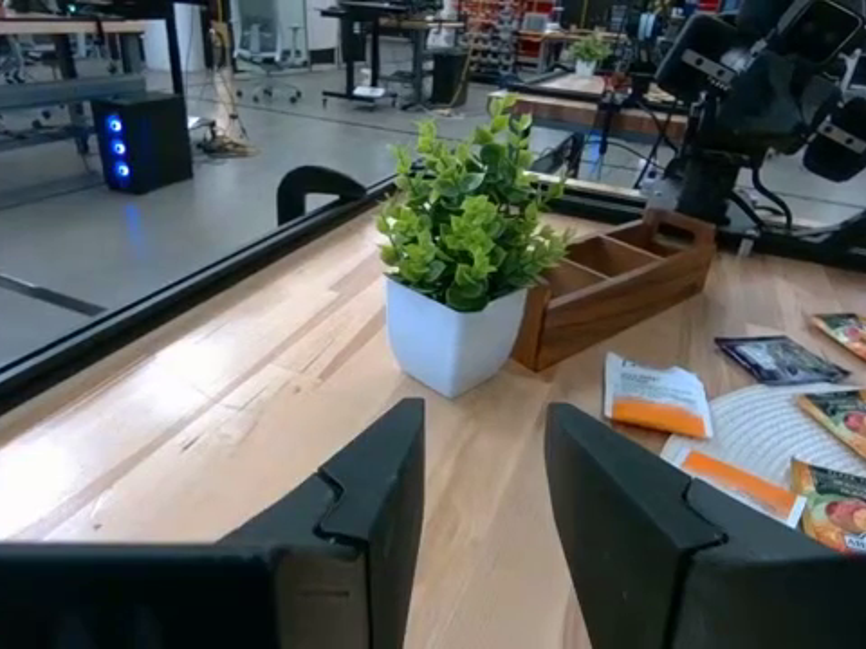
Q: Assuming the axes x right, y down, z forward, what is the location of the potted plant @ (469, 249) in inches relative to the camera?
A: (0.5, -1.7, 12.3)
